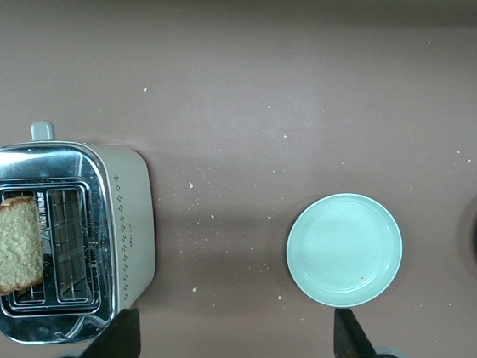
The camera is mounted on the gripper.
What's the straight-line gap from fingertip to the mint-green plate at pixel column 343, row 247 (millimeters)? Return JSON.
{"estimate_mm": 443}
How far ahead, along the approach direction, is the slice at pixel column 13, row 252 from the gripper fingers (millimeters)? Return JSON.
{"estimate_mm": 206}
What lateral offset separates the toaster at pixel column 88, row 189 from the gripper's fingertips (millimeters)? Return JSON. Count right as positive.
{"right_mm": -189}
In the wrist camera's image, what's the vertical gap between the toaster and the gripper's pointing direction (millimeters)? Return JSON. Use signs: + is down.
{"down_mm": -44}
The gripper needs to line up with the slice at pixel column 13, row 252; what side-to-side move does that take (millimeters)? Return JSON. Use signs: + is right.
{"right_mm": -270}
